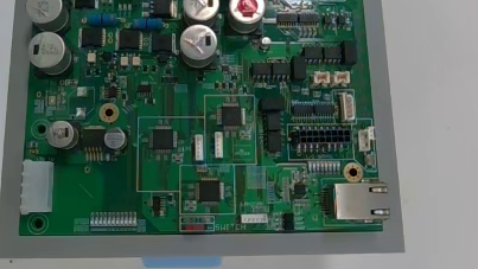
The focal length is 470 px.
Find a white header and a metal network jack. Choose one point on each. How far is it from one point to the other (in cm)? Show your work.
White header: at (37, 185), depth ≈ 21.1 cm
Metal network jack: at (359, 202), depth ≈ 20.5 cm
Gap across the image ≈ 14.4 cm
Depth gap = 21.1 - 20.5 = 0.6 cm
Straight-line distance = sqrt(gap across the image^2 + depth gap^2) = sqrt(14.4^2 + 0.6^2) = 14.4 cm
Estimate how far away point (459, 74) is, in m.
0.391
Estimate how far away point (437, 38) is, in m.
0.398
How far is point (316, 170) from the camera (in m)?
0.219
